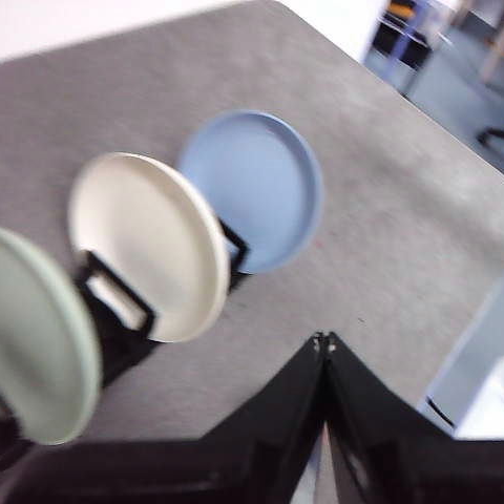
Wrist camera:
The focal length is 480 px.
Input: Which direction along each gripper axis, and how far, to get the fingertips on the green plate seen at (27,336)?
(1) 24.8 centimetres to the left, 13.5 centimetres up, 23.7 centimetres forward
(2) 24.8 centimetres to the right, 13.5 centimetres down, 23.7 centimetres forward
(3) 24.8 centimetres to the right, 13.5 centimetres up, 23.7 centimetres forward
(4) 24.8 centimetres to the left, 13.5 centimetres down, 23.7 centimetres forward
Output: (4)
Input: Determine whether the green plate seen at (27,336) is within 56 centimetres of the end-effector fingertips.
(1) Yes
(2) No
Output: (1)
